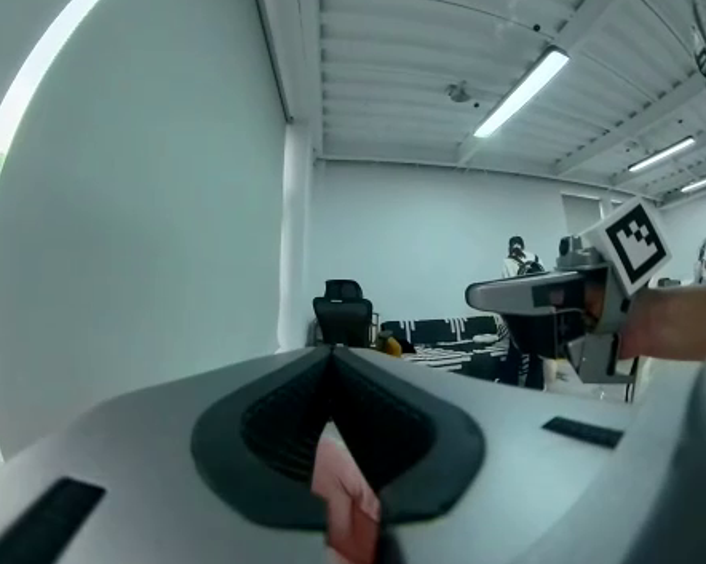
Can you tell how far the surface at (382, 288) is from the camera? About 118.0 inches
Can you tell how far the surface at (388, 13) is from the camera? About 39.0 inches
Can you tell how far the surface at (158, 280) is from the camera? About 18.5 inches
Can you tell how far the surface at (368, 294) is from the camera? About 117.1 inches
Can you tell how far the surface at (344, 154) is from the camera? About 110.9 inches
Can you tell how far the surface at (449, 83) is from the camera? About 66.1 inches
